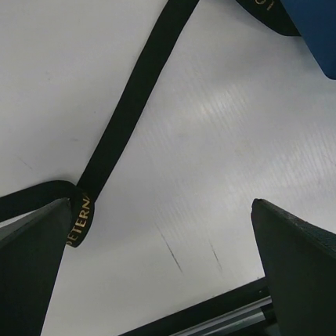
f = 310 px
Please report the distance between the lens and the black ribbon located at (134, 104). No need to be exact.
29 cm

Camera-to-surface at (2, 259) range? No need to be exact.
9 cm

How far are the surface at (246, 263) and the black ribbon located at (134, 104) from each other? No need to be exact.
20 cm

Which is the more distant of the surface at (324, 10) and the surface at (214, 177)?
the surface at (214, 177)

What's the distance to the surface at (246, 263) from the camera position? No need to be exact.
33 cm

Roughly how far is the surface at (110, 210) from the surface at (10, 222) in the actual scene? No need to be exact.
11 cm

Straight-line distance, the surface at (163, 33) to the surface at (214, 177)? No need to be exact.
14 cm

